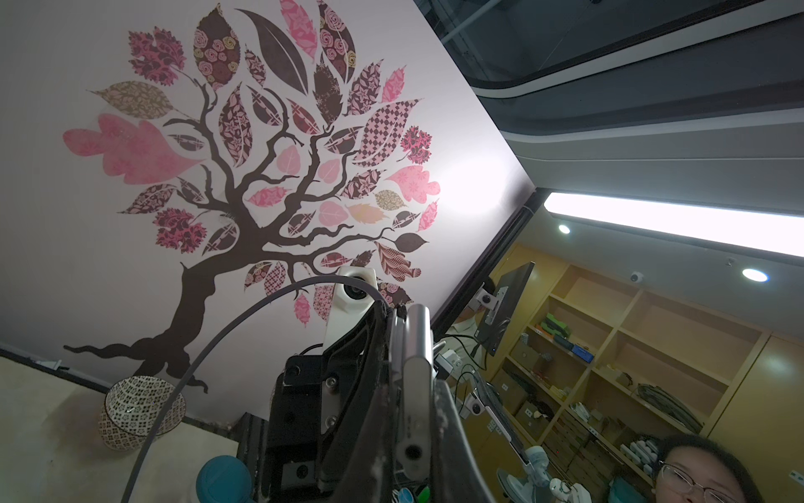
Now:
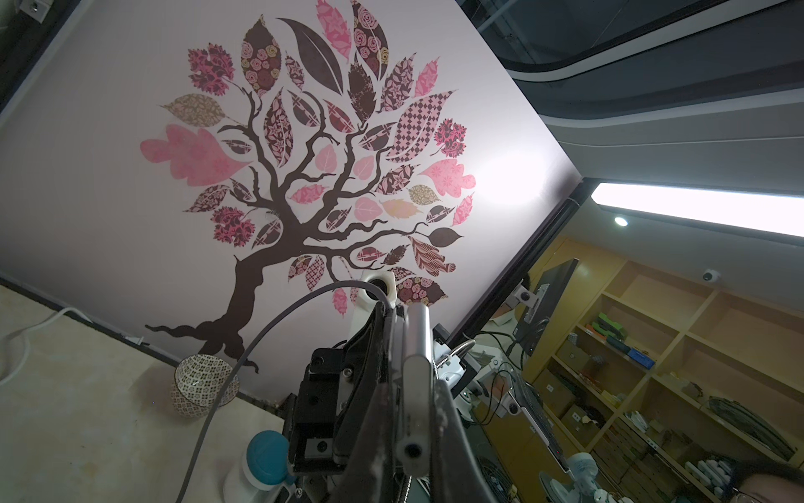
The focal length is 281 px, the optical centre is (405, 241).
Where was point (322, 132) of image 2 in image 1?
[284, 132]
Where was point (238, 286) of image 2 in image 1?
[185, 296]
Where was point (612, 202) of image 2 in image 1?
[562, 210]
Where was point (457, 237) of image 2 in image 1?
[423, 242]
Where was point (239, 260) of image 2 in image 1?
[186, 268]
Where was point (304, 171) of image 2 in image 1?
[264, 172]
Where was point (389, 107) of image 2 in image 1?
[355, 110]
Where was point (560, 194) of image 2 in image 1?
[516, 202]
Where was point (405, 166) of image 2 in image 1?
[371, 171]
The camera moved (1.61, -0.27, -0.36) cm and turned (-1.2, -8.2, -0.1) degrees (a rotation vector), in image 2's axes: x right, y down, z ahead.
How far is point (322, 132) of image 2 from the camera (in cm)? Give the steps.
Same point in image 1: (284, 132)
Lens distortion: small
With the camera's turn undone = (284, 132) rotated by (1.2, 8.2, 0.1) degrees = (329, 131)
Parallax in x = 329 - 322 = 7 px, too small to triangulate
Depth by eye ≈ 61.1 cm
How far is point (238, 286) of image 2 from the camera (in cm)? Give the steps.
Same point in image 1: (185, 296)
Lens distortion: small
With the camera's turn undone = (185, 296) rotated by (1.2, 8.2, 0.1) degrees = (244, 285)
Parallax in x = 244 - 238 = 6 px, too small to triangulate
Depth by eye ≈ 64.0 cm
